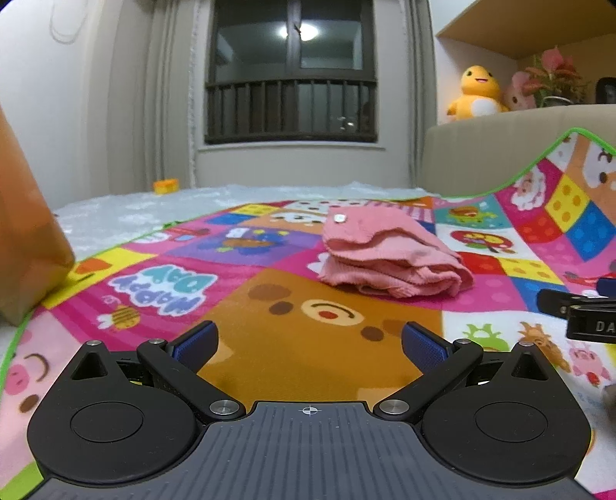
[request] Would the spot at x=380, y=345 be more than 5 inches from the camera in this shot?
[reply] Yep.
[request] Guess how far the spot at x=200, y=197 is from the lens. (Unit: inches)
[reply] About 40.9 inches.
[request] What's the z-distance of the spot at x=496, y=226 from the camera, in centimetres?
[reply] About 56.5 centimetres.
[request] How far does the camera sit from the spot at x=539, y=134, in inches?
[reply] About 19.1 inches.
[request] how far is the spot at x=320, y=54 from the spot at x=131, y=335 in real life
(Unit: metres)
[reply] About 2.461 metres.
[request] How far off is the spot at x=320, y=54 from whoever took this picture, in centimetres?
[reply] About 193.9 centimetres.
